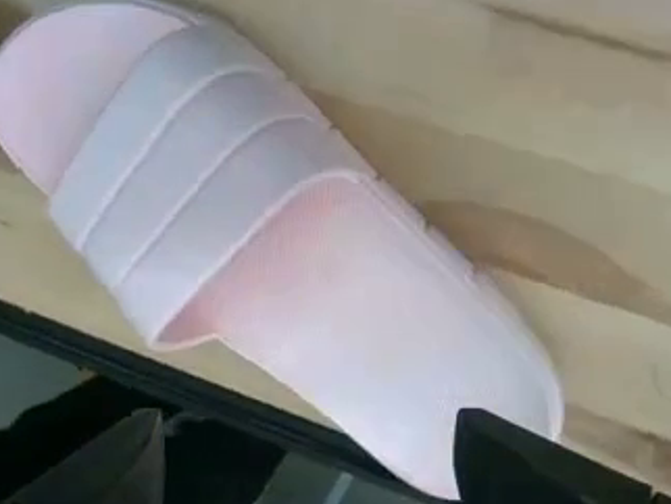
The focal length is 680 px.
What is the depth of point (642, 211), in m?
0.224
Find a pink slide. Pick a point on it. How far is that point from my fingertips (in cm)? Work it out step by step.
Where the fingertips would meet: at (328, 436), depth ≈ 10.9 cm
Pink slide: at (203, 213), depth ≈ 21.7 cm
Ahead = object depth − fingertip depth = 21.7 − 10.9 = 10.8 cm
Right of the fingertips ≈ -2.9 cm
Down from the fingertips ≈ -5.3 cm
Straight-line distance = √(ahead² + right² + down²) = √(10.8² + (-2.9)² + (-5.3)²) = 12.4 cm
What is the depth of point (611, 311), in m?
0.240
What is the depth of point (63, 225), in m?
0.245
